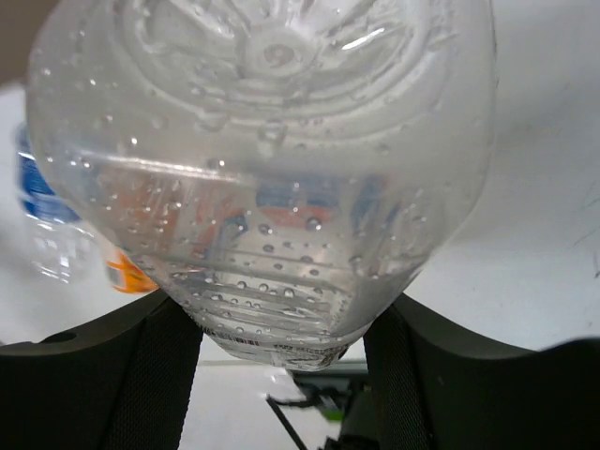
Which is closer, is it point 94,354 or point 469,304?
point 94,354

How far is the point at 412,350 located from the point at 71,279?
55.3 cm

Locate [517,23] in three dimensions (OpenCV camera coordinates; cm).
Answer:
(10.7, -10.2, 18.0)

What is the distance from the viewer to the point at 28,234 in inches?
18.62

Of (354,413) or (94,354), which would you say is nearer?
(94,354)

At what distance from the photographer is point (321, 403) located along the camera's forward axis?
0.468 meters

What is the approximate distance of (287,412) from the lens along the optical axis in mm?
523

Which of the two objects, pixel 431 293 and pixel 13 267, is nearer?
pixel 431 293

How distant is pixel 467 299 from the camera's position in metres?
0.292

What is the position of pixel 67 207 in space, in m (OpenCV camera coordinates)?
(-0.201, -0.020, 0.315)

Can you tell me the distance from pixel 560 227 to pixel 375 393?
7.56 inches

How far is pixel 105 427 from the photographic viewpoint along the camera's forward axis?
0.072 m

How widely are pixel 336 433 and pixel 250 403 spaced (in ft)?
0.434

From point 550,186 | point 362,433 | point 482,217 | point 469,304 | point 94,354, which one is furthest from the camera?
point 362,433

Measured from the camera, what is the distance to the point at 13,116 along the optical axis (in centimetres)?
34.4

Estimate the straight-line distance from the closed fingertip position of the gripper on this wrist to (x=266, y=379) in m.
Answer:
0.380

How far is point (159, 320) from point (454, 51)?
0.630 ft

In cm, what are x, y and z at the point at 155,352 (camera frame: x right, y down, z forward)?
(-3.7, 3.1, 9.3)

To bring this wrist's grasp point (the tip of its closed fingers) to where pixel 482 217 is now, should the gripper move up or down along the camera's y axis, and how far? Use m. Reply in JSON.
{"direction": "up", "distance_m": 0.025}

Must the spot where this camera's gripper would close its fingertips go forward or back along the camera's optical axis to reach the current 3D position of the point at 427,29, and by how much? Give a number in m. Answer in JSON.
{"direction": "forward", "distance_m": 0.036}

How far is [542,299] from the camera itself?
26.9 centimetres

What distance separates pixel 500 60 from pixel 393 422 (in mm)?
188

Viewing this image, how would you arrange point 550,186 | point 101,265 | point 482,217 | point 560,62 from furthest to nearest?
point 101,265 > point 482,217 > point 550,186 > point 560,62

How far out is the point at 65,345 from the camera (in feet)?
0.221

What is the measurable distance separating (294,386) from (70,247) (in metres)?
0.332

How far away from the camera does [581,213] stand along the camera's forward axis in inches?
8.81

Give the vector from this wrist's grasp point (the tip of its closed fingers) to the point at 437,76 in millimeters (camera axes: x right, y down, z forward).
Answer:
(81, -100, 48)
